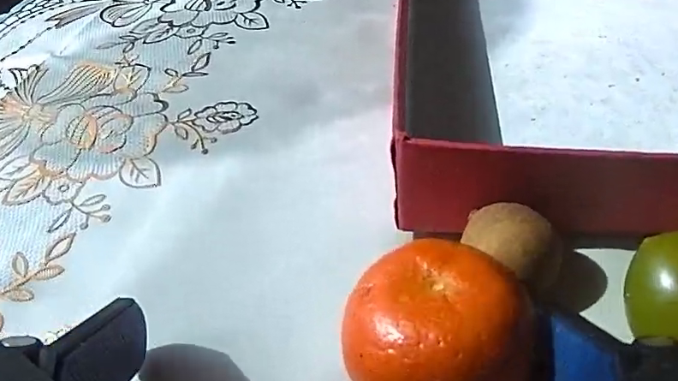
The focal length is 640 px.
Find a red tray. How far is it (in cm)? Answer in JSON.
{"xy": [609, 189], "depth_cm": 16.3}
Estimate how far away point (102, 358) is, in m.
0.120
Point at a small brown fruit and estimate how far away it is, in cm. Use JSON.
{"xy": [514, 241], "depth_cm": 15.2}
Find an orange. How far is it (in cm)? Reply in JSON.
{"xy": [438, 336], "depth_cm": 12.2}
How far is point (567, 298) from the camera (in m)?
0.162
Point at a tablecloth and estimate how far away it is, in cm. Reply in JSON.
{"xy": [79, 140], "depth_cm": 23.9}
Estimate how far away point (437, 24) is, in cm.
28.8
